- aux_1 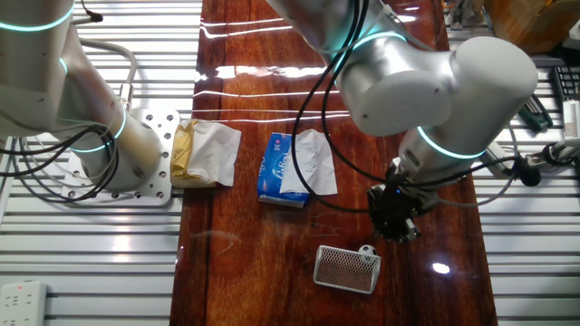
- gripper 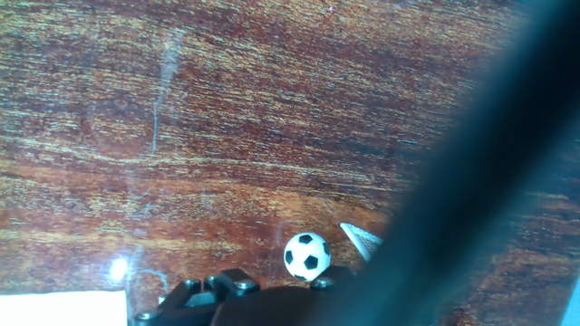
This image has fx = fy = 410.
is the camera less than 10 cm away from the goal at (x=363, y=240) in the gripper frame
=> no
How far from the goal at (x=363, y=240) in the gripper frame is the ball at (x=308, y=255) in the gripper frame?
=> 6.5 cm
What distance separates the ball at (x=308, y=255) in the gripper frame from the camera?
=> 29.9 cm
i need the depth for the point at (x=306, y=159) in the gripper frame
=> 31.2 cm
